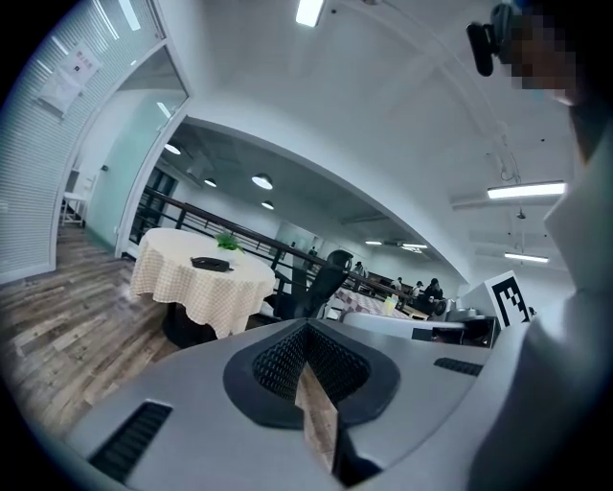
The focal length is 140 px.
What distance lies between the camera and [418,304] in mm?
3164

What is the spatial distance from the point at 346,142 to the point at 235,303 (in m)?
2.472

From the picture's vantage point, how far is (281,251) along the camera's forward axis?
1804 mm

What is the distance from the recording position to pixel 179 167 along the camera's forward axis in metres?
3.447

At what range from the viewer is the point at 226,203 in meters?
6.133

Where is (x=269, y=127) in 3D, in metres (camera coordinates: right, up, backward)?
(-0.494, 1.643, -1.615)

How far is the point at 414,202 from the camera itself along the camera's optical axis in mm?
2283

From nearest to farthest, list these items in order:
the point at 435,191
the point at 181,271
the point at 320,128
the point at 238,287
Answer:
the point at 181,271 < the point at 238,287 < the point at 320,128 < the point at 435,191

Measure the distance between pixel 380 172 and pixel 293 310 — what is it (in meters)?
2.393

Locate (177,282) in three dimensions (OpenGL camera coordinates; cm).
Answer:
(-60.5, -16.7, -54.2)

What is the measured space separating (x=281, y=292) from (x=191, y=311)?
2.569 feet

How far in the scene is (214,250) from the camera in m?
1.011

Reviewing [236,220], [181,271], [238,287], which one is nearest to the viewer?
[181,271]

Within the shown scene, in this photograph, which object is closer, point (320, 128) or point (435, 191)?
point (320, 128)

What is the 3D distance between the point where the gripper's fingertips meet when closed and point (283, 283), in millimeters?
1216

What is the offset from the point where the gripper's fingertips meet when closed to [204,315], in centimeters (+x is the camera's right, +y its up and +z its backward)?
(-50.2, -27.9, -47.4)

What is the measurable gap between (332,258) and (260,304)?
0.675m

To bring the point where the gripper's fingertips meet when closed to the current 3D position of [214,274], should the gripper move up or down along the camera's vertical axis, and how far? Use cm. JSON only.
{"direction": "down", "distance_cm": 8.1}

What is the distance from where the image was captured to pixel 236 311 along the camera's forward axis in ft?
2.351

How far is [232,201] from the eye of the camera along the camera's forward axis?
20.454ft

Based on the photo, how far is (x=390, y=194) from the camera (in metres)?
2.116

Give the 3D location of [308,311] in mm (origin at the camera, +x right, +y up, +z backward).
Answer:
(28, -572, -1224)

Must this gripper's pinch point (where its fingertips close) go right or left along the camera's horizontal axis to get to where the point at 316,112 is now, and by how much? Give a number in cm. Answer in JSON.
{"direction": "right", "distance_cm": 16.0}

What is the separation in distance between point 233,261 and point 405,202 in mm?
2758

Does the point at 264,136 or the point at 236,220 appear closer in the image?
the point at 264,136

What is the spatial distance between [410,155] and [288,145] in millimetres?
2279

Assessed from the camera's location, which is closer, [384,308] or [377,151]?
[384,308]
